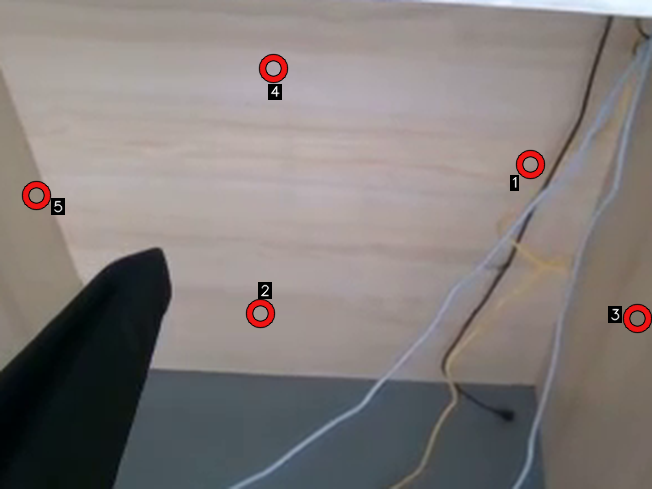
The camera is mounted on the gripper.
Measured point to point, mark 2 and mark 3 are six hundred three millimetres apart.
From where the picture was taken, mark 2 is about one thousand one hundred ninety-eight millimetres away.
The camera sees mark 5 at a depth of one thousand thirty-four millimetres.
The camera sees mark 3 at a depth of seven hundred ninety-five millimetres.
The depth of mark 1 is nine hundred forty-three millimetres.
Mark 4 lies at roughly eight hundred ninety-five millimetres from the camera.
